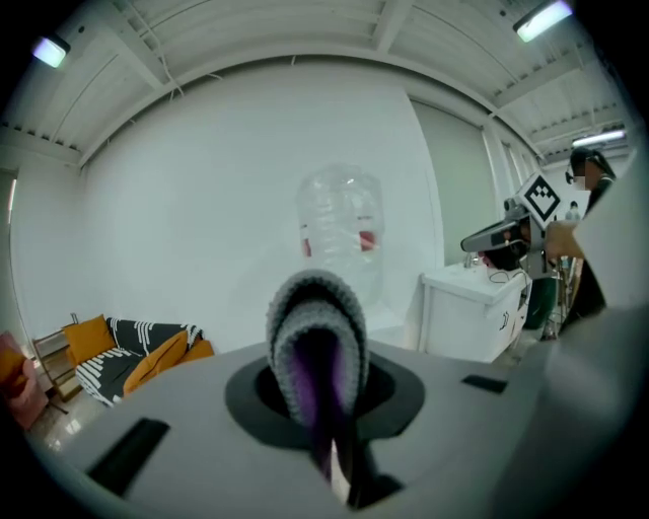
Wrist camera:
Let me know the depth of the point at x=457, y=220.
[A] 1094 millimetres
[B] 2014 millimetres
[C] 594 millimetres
A
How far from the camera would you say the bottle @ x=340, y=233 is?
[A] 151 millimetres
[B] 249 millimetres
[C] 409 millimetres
C
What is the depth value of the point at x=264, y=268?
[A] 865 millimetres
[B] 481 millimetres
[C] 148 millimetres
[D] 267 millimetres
A
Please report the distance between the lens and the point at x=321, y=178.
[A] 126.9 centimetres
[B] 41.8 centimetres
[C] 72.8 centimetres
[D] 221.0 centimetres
B
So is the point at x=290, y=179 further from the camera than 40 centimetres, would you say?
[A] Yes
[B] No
A
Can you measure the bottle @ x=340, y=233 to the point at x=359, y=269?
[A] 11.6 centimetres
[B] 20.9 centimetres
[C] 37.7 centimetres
A
